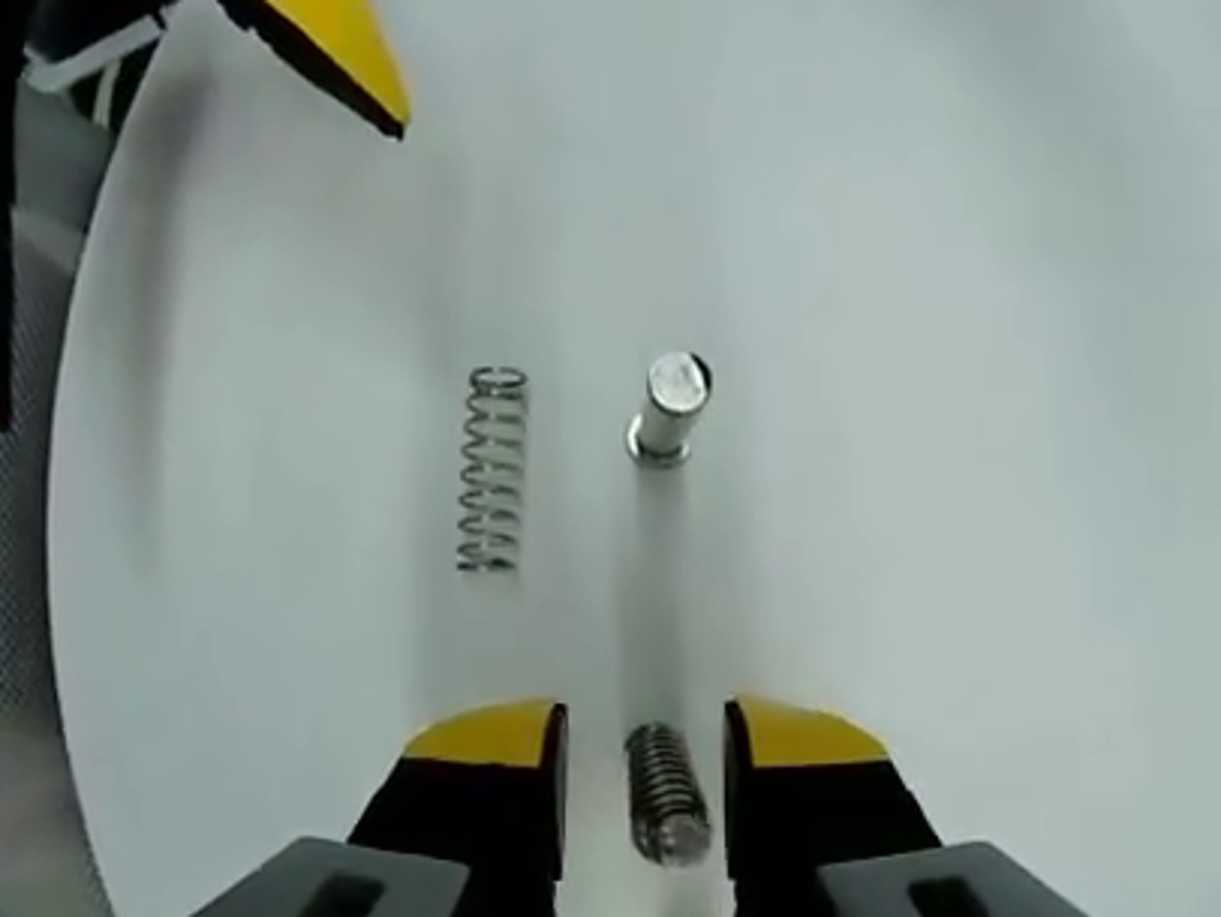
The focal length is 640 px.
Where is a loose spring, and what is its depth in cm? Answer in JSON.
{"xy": [494, 473], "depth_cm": 16.3}
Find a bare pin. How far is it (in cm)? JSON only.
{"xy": [666, 404], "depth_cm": 11.1}
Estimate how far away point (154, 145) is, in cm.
18.5
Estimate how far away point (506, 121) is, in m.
0.186
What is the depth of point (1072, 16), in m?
0.219
